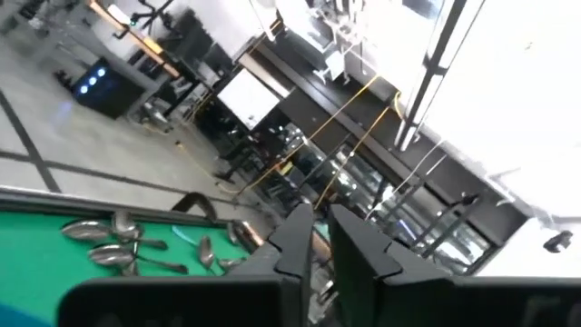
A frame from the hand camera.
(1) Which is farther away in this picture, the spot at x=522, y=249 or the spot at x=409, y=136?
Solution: The spot at x=522, y=249.
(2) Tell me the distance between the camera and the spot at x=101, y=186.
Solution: 6.6 feet.
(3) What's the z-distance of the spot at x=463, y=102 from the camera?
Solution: 11.8 feet.
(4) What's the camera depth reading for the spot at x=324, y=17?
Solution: 12.9 feet.
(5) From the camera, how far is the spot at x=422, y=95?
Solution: 8.7 feet.
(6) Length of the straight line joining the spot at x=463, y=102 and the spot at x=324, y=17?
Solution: 6.8 feet.
